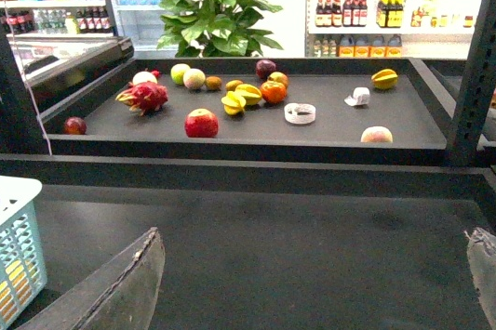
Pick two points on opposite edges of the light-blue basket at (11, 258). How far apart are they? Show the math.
Physical size ≈ 20.9 cm
Opposite edges: (13, 178), (13, 322)
Size in the image = 322 − 178 = 144 px
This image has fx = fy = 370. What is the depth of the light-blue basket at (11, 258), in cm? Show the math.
Distance = focal length × physical size ÷ size in the image = 370 × 20.9 ÷ 144 = 53.7 cm
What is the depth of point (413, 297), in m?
0.587
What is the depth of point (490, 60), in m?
0.675
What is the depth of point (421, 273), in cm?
62.6
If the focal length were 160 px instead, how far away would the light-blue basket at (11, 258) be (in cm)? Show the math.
Distance = focal length × physical size ÷ size in the image = 160 × 20.9 ÷ 144 = 23.2 cm
